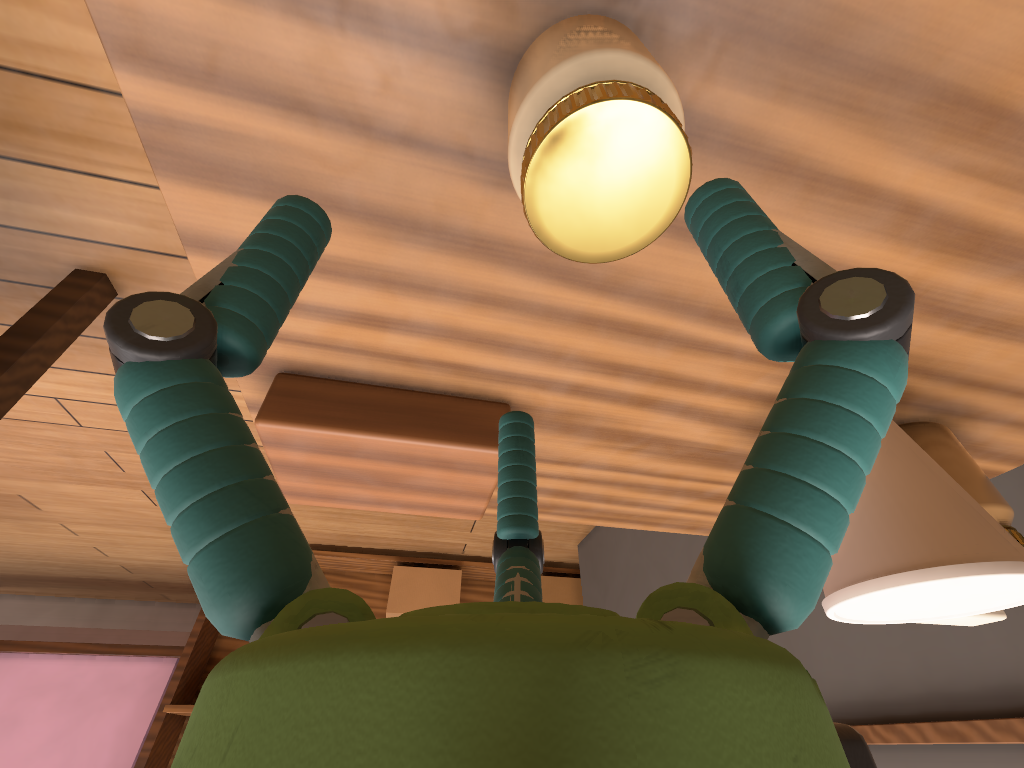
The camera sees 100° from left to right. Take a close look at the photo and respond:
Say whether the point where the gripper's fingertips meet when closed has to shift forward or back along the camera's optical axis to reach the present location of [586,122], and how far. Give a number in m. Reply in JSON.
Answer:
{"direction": "forward", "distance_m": 0.019}

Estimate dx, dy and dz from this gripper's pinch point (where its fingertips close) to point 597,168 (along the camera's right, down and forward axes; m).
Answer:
(0.032, -0.056, 0.031)

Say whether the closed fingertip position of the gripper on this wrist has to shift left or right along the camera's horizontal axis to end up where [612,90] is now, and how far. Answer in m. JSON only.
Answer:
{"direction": "right", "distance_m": 0.035}

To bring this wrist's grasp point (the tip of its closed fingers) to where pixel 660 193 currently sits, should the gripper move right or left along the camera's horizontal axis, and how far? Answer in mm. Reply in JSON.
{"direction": "right", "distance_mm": 58}

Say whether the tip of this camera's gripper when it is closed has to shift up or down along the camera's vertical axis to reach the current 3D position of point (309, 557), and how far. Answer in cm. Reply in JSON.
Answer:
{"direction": "down", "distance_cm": 4.9}

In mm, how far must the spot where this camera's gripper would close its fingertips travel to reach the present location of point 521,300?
208

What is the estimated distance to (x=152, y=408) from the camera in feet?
0.199

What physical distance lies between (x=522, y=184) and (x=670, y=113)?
57 millimetres

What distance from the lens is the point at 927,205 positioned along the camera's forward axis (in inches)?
10.79

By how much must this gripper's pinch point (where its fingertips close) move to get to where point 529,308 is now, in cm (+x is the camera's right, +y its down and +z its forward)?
(1.4, -3.5, 21.0)

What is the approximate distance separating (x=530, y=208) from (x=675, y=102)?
70 millimetres

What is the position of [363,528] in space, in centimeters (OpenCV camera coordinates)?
(-82.7, 80.5, 239.5)

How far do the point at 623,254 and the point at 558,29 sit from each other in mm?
106

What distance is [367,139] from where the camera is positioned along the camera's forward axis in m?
0.244

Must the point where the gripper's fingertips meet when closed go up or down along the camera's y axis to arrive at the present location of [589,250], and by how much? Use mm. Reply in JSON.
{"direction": "up", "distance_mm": 33}

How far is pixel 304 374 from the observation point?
1.302ft

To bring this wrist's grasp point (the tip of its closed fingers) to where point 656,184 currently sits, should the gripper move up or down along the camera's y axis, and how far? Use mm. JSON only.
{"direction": "up", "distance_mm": 52}

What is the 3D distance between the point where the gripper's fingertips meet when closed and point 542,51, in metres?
0.133

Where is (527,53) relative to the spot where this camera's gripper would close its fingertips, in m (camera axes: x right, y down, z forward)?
(0.008, -0.132, 0.076)

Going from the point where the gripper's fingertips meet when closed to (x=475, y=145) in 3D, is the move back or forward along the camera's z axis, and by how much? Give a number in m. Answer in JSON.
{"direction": "forward", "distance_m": 0.118}
